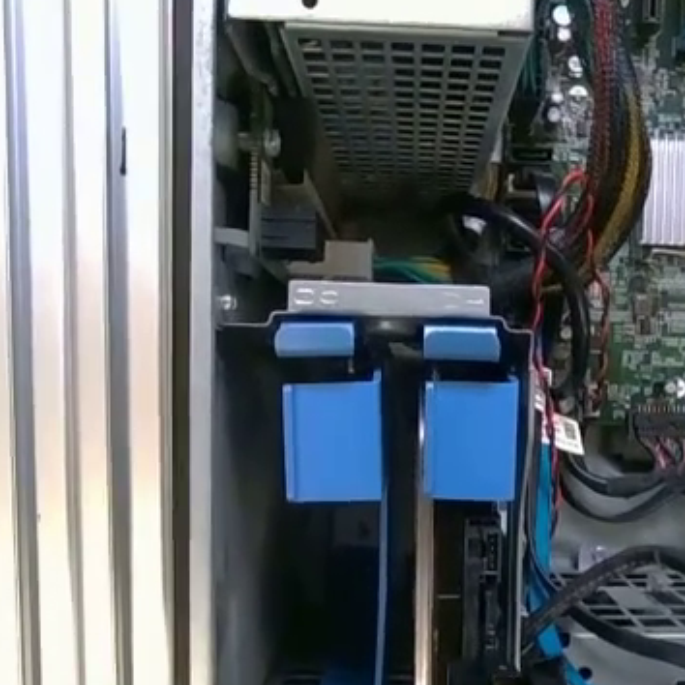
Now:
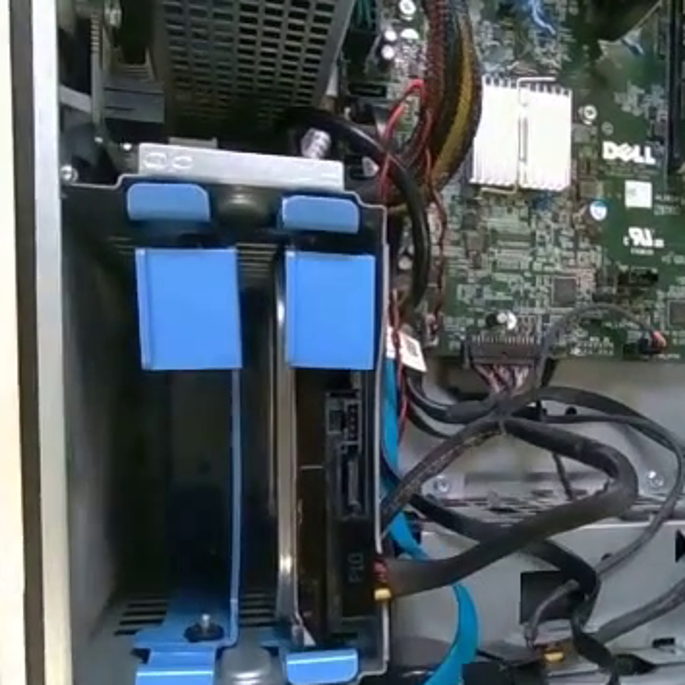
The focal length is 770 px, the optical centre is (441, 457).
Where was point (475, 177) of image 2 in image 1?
[645, 238]
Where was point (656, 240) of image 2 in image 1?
out of view
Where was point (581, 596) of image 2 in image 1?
out of view
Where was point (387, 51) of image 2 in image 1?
[554, 113]
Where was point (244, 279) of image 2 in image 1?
[389, 401]
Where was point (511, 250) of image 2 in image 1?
[683, 313]
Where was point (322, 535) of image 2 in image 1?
[458, 664]
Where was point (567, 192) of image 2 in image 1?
out of view
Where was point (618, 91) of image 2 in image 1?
out of view
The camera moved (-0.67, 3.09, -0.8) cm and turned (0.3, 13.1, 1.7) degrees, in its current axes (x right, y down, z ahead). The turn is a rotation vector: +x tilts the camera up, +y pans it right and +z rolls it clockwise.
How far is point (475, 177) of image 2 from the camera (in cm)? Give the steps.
Same point in image 1: (645, 238)
Lens distortion: small
Corrected for the turn = (645, 238) rotated by (-0.3, -13.1, -1.7) degrees = (458, 246)
Shift in y = 246 − 177 = 69 px
Pixels from centre = 246 − 457 = -211 px
Depth = (focal length × move down − pixels from centre × move ahead) ÷ shift = (770 × 3.09 − (-211) × (-0.8)) ÷ 69 = (2379.3 − 168.8) ÷ 69 = 2210.5 ÷ 69 = 32.0 cm
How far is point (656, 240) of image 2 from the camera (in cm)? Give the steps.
Same point in image 1: out of view, so can't triangulate
Estimated depth ≈ 34.6 cm
